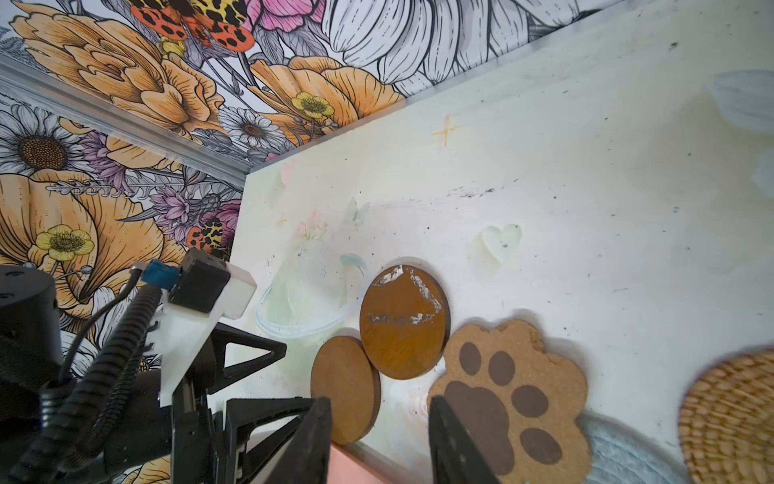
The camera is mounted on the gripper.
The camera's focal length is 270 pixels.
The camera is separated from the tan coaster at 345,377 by 31.3 cm.
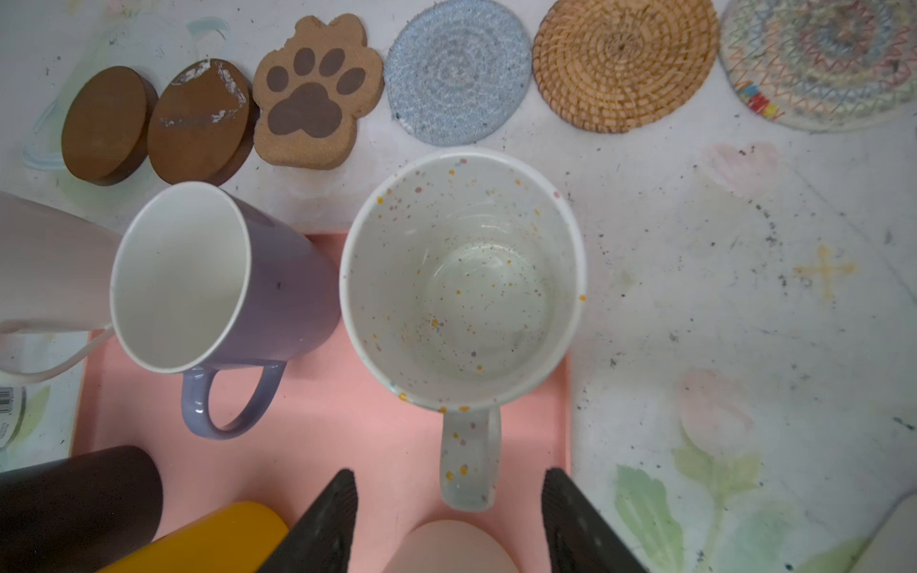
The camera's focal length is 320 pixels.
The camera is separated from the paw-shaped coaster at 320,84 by 25.0 cm.
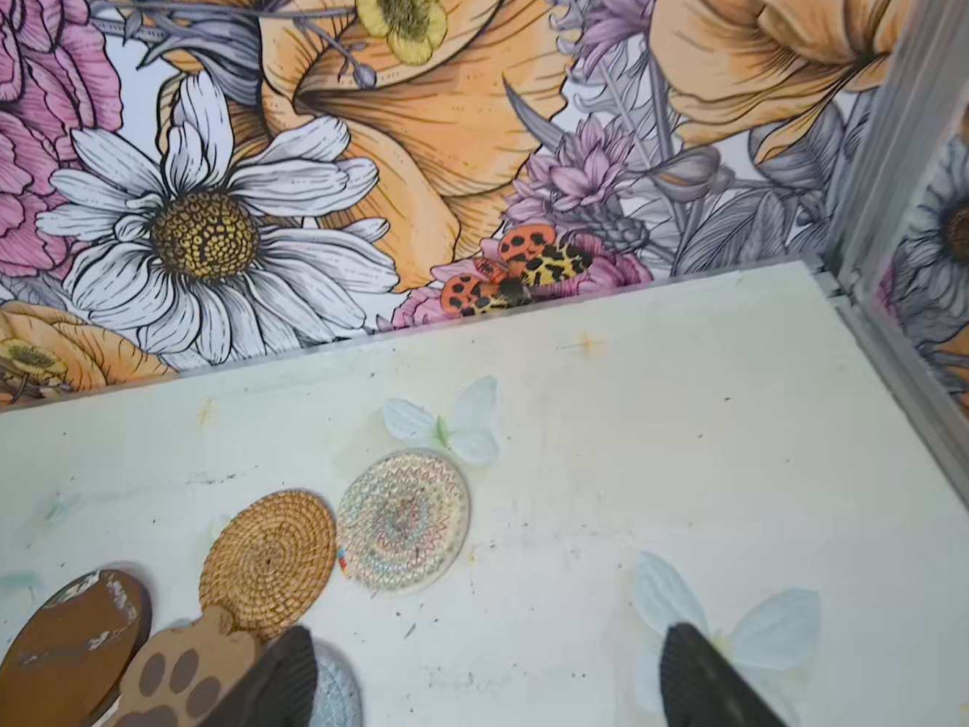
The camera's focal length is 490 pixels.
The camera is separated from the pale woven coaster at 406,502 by 38.0 cm.
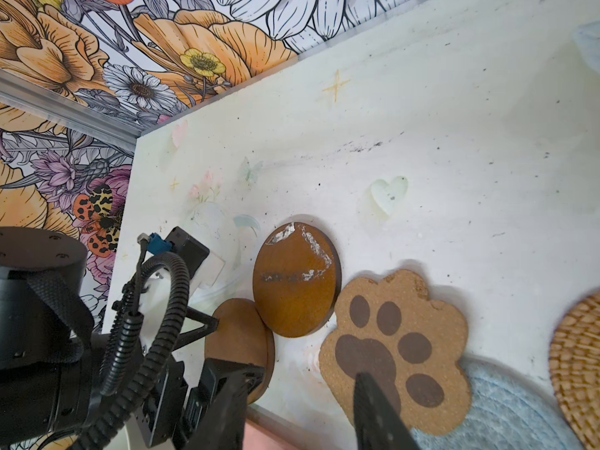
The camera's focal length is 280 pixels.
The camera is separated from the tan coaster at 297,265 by 28.5 cm.
